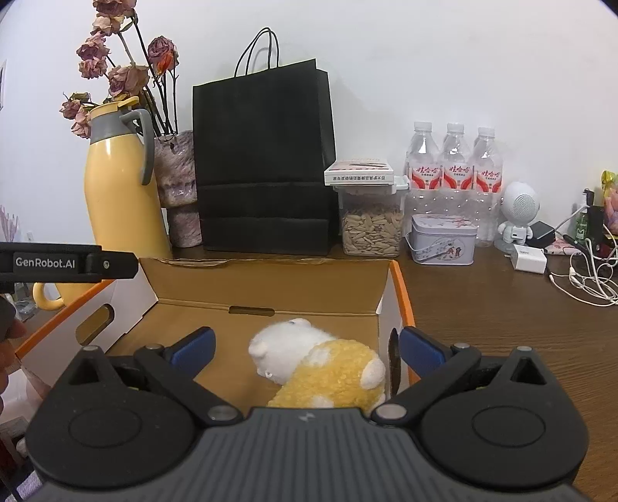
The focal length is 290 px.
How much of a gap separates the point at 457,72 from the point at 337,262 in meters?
0.428

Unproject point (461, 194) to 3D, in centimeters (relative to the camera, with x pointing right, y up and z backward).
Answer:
(26.5, 11.1, -44.5)

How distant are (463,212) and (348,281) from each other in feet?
0.988

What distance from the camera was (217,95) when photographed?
16.66 inches

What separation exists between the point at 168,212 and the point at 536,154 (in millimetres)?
751

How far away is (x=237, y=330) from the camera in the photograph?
309 millimetres

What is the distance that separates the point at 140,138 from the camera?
1.356ft

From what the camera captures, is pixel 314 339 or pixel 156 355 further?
pixel 314 339

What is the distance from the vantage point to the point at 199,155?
1.557 feet

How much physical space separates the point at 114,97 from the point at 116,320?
399mm

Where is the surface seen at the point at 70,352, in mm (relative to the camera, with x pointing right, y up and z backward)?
(-244, -97, -207)

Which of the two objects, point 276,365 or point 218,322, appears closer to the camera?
point 276,365

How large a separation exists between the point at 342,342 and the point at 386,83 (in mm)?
458

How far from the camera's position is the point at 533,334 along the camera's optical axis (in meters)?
0.248

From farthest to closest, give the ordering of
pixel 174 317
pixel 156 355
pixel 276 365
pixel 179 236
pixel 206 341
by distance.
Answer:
pixel 179 236
pixel 174 317
pixel 276 365
pixel 206 341
pixel 156 355

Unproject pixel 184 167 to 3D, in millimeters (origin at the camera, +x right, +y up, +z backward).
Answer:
(-235, 171, -489)

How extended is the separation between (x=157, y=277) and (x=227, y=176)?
8.77 inches

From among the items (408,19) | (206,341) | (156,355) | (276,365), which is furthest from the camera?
(408,19)

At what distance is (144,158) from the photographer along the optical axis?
374mm

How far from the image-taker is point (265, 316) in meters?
0.327

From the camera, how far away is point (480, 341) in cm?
25.8

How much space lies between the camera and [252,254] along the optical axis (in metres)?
0.514
